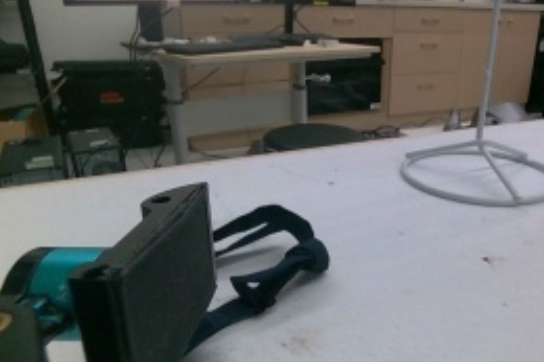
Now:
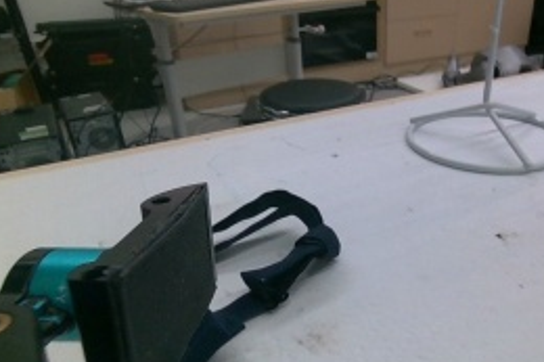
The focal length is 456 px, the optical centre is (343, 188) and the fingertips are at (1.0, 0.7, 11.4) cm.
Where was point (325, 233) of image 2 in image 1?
[315, 245]
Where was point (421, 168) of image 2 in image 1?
[414, 197]
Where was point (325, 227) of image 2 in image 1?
[315, 240]
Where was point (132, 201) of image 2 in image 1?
[132, 210]
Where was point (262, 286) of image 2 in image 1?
[251, 291]
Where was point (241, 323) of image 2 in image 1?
[227, 325]
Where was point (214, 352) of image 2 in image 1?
[197, 350]
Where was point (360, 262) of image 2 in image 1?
[348, 277]
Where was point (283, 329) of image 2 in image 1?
[268, 333]
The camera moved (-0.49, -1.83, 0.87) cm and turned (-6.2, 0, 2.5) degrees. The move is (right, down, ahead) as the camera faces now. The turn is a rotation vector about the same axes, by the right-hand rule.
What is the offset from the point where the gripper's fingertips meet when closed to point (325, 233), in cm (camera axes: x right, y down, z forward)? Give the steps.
In image 1: (315, 245)
Lens distortion: small
With the camera's turn undone = (315, 245) rotated by (6.2, 0, -2.5) degrees = (317, 197)
Parallax in y = 197 - 233 = -36 px
Pixels from centre = 197 - 188 = 9 px
Depth = (focal length · move down - pixels from centre · move ahead) / parallax = (456 · (-1.83) - 9 · 0.87) / (-36) = (-834.48 - 7.83) / (-36) = -842.31 / (-36) = 23.4 cm
Right of the camera = (x - centre x) · depth / focal length = (325 - 343) · 23.4 / 456 = -0.9 cm
Down from the camera = (y - centre y) · depth / focal length = (233 - 188) · 23.4 / 456 = 2.3 cm
Offset = (right, down, depth) - fingertips = (-0.9, 2.3, 23.4) - (1.0, 0.7, 11.4) = (-1.9, 1.6, 12.0) cm
Would closing now pinch that exact spot? no
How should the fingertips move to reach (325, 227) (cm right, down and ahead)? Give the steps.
In image 1: (315, 240)
Lens distortion: small
With the camera's turn undone = (315, 240) rotated by (6.2, 0, -2.5) degrees = (316, 192)
Parallax in y = 192 - 227 = -35 px
Pixels from centre = 192 - 188 = 4 px
Depth = (focal length · move down - pixels from centre · move ahead) / parallax = (456 · (-1.83) - 4 · 0.87) / (-35) = (-834.48 - 3.48) / (-35) = -837.96 / (-35) = 23.9 cm
Right of the camera = (x - centre x) · depth / focal length = (325 - 343) · 23.9 / 456 = -0.9 cm
Down from the camera = (y - centre y) · depth / focal length = (227 - 188) · 23.9 / 456 = 2.0 cm
Offset = (right, down, depth) - fingertips = (-0.9, 2.0, 23.9) - (1.0, 0.7, 11.4) = (-1.9, 1.3, 12.5) cm
Would closing now pinch that exact spot? no
